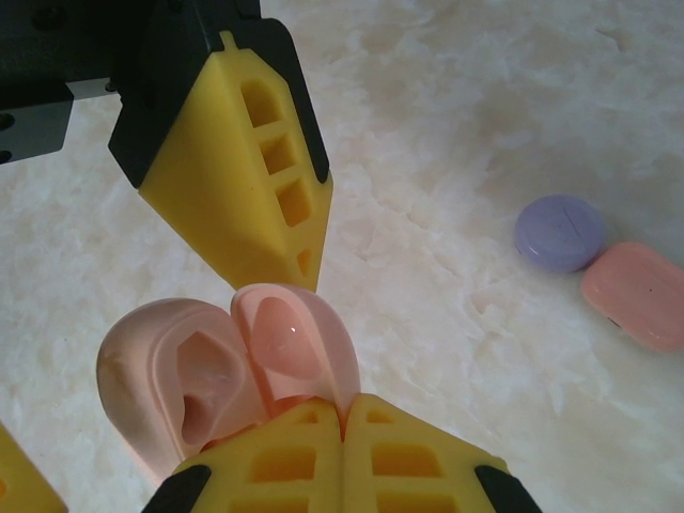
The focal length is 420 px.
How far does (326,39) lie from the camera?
0.39 meters

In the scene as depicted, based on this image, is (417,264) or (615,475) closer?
(615,475)

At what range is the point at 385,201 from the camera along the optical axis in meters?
0.31

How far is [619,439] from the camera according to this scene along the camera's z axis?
0.22 meters

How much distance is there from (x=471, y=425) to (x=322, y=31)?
35.7 cm

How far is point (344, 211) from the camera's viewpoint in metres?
0.32

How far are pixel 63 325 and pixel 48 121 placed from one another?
326 mm

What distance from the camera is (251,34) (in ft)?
0.30

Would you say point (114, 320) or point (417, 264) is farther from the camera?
point (114, 320)

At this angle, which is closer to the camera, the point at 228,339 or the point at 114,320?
the point at 228,339

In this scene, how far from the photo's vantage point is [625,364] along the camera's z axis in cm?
23.4

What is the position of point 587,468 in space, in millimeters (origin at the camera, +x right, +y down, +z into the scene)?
(132, 112, 223)

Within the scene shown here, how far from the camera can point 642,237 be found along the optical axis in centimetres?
25.2

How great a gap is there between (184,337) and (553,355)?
0.765 feet

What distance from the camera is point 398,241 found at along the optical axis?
11.79 inches

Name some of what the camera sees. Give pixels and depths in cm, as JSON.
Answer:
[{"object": "purple case", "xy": [561, 233], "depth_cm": 24.8}, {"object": "pink case", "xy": [636, 295], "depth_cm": 22.5}]

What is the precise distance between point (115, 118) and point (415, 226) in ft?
1.14

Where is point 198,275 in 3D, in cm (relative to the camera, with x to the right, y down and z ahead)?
(-11.7, 1.2, 34.1)
